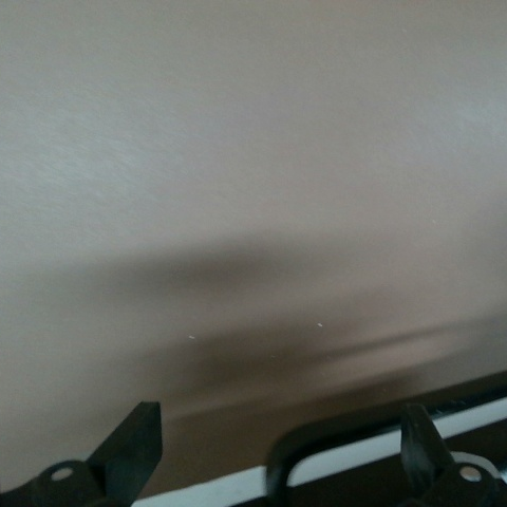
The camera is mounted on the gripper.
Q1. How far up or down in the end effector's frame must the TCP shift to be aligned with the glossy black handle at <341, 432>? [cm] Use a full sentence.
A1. In the gripper's own frame, the vertical correction needed to align with the glossy black handle at <341, 432> is 3.8 centimeters down.

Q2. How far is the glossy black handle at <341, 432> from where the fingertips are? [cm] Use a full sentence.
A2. From the end effector fingertips to the glossy black handle at <341, 432> it is 7.3 centimeters.

